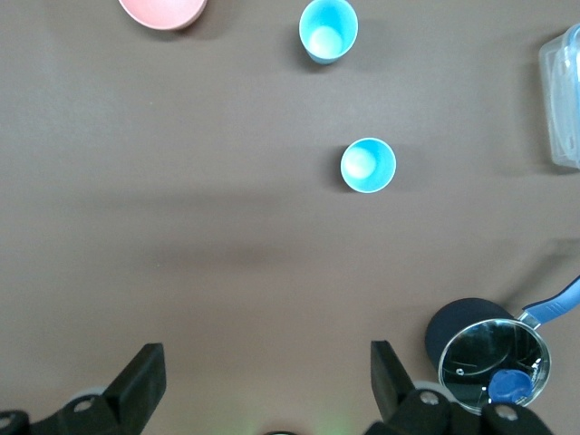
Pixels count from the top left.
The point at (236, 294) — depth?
0.629 m from the camera.
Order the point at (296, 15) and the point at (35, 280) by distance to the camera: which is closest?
the point at (296, 15)
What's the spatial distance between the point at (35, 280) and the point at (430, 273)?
Somewhere around 0.714 m.
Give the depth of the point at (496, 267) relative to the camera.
That's 0.598 m.
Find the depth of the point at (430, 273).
Its depth is about 0.605 m.
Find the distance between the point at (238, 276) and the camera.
Around 0.622 m.
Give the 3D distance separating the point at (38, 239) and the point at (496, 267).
approx 0.809 m
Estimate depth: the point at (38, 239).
It's about 0.625 m away.
